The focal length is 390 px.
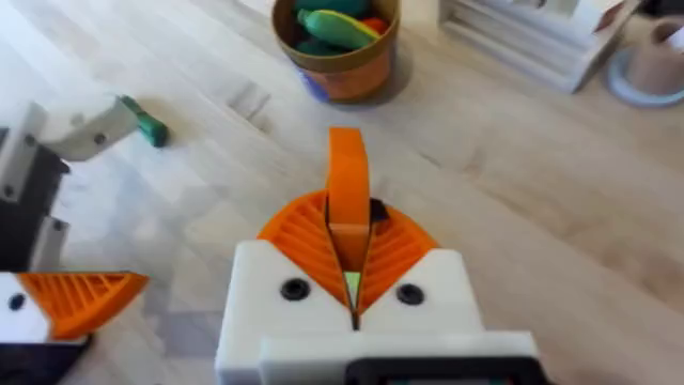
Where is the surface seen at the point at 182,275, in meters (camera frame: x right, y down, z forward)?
(-0.177, 0.095, 0.420)

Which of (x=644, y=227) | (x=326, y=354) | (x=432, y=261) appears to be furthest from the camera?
(x=644, y=227)

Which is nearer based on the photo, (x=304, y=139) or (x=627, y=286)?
(x=627, y=286)

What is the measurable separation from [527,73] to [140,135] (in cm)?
48.3

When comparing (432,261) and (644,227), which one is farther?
(644,227)

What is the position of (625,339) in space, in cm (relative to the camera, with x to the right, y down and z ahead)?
(23.5, 12.9, 32.9)

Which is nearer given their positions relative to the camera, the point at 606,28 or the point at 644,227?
the point at 644,227

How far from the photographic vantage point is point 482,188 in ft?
1.33

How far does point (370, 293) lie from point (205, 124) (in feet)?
1.35

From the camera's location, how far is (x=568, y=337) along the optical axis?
13.25 inches

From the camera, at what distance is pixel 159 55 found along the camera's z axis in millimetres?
551

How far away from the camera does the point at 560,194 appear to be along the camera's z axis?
0.39 m

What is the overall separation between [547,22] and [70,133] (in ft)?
1.54

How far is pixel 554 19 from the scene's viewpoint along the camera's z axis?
0.42m

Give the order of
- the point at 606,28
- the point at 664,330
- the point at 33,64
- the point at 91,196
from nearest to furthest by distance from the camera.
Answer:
the point at 664,330 < the point at 606,28 < the point at 91,196 < the point at 33,64

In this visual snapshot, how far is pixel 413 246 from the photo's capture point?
0.17 meters

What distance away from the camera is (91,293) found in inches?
9.38

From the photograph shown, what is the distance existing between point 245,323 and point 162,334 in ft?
1.09

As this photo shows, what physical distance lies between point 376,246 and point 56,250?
270mm

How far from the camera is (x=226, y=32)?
0.55m

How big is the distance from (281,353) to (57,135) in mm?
289

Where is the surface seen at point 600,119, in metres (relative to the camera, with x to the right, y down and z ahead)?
(0.273, -0.073, 0.421)

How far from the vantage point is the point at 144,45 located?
0.56m
